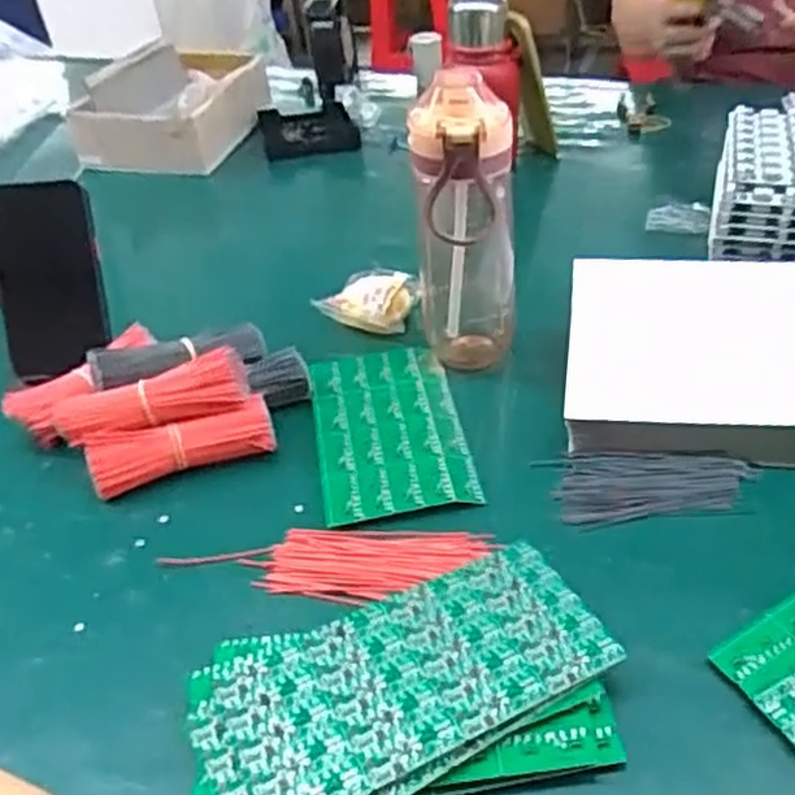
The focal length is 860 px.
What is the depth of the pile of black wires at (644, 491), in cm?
57.8
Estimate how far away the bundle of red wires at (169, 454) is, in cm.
60.2
